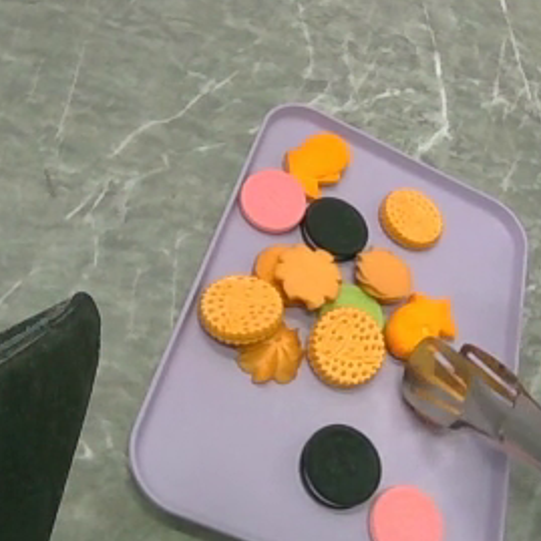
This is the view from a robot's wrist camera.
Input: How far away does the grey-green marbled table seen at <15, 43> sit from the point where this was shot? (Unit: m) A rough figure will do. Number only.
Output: 0.51
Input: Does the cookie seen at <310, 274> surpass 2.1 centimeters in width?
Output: Yes
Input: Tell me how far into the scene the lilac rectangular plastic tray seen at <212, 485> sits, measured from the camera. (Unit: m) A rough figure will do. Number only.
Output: 0.41
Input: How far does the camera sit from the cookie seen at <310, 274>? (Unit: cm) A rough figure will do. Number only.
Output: 48
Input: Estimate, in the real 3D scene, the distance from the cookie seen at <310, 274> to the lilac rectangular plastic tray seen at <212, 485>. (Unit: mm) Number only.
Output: 137
